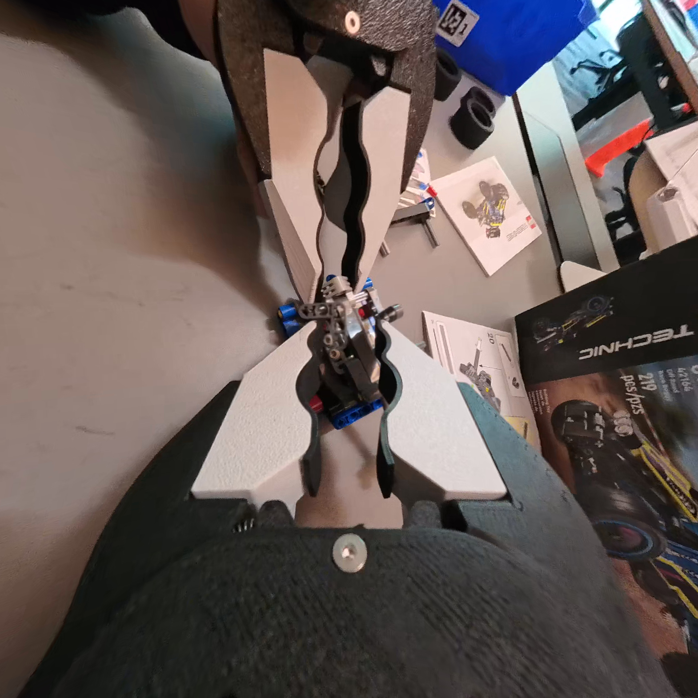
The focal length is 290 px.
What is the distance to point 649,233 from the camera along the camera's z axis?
0.254m

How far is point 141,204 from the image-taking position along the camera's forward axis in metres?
0.154

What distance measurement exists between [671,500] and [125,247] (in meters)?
0.320

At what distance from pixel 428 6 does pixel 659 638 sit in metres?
0.335

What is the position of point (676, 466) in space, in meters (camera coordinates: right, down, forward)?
(0.181, 0.065, 0.162)

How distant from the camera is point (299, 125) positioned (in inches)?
4.56

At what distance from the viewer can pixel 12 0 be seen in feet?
0.496

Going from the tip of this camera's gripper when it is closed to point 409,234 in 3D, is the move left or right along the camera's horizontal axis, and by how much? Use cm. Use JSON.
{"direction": "right", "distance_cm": 5.0}

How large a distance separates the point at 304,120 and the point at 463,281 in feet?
0.624

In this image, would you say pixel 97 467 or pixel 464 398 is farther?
pixel 97 467

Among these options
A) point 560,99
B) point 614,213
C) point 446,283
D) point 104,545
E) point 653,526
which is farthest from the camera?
point 614,213

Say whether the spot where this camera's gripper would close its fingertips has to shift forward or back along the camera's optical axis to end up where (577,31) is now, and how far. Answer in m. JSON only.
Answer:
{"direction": "forward", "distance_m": 0.182}

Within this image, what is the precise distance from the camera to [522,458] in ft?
0.230

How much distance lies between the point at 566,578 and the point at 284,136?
0.152 meters

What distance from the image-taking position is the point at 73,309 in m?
0.129

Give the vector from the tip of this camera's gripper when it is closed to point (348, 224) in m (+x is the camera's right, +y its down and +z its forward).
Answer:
(0.000, -0.050, -0.001)

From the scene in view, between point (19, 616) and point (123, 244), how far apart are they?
0.493 ft

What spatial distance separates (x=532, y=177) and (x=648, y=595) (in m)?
0.438

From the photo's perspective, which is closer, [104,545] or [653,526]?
[104,545]

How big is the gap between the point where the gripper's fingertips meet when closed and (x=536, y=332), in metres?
0.189

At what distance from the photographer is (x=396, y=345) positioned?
11.1cm

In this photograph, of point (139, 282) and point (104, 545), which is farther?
point (139, 282)

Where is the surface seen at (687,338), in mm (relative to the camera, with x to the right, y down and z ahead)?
(190, -6, 164)

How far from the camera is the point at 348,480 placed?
0.542 ft

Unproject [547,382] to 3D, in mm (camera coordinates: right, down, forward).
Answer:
(158, 27, 234)

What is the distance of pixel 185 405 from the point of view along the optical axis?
139 millimetres

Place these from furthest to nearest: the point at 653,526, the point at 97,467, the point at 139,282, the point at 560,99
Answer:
the point at 560,99
the point at 653,526
the point at 139,282
the point at 97,467
